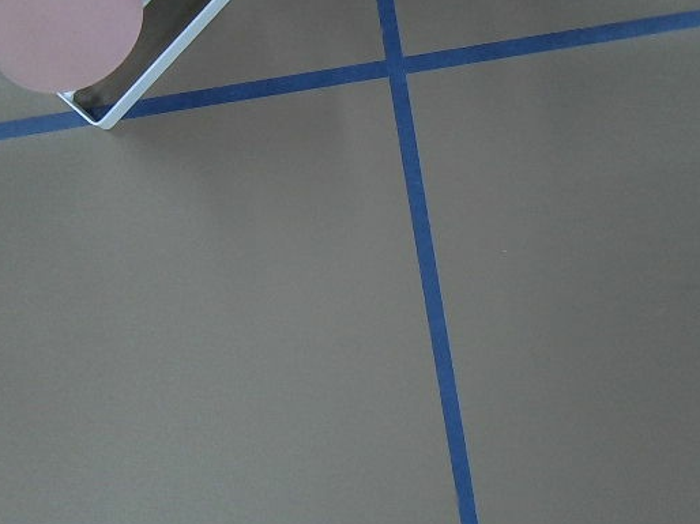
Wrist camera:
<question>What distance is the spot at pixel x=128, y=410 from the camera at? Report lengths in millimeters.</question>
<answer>375 mm</answer>
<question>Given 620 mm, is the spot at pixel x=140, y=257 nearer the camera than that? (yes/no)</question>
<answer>yes</answer>
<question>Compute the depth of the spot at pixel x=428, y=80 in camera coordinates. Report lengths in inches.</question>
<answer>14.3 in</answer>
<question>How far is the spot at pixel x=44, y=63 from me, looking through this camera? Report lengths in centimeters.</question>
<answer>28.2 cm</answer>
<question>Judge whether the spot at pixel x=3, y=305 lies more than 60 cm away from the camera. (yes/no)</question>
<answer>no</answer>
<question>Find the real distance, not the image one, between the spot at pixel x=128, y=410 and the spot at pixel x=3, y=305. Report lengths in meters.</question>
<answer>0.095 m</answer>
